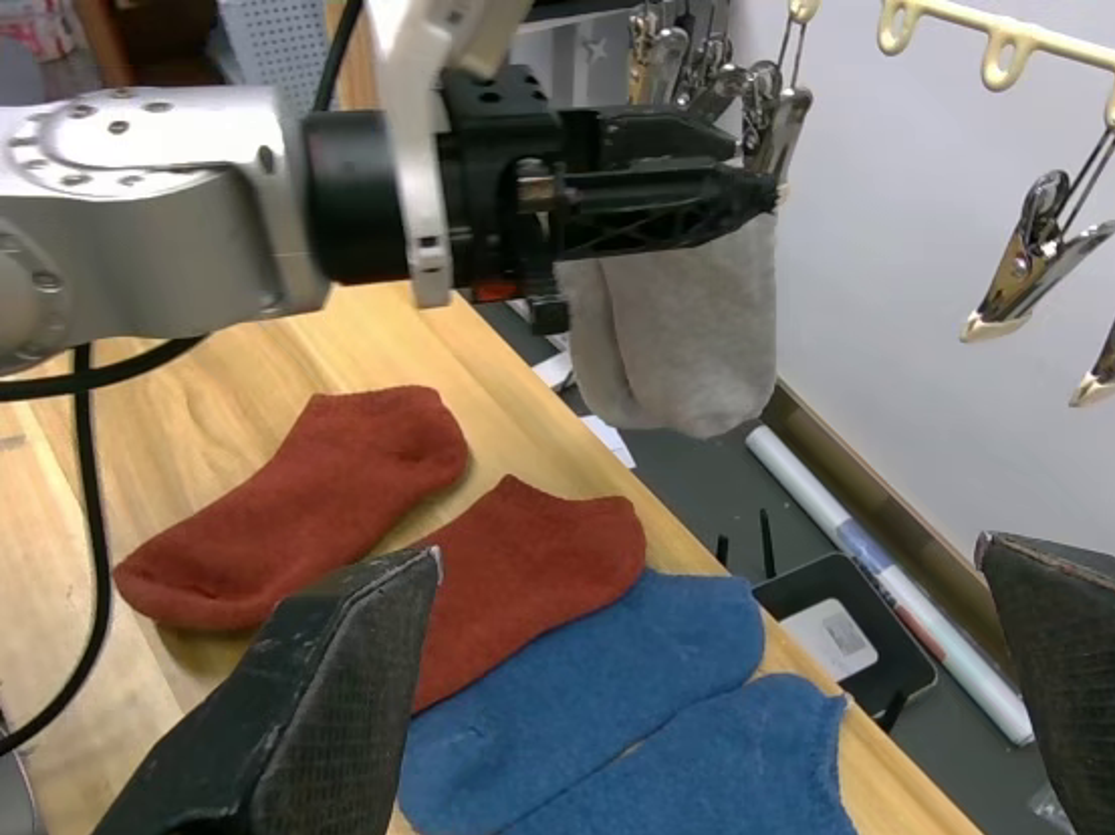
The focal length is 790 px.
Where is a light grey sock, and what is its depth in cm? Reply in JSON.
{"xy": [692, 307], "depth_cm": 30.1}
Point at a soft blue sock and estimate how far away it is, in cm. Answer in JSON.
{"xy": [718, 821], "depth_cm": 30.7}
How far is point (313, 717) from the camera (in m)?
0.067
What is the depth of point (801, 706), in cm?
33.8
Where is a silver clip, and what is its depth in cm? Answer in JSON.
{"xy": [1041, 257], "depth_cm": 21.3}
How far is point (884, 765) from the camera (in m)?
0.337
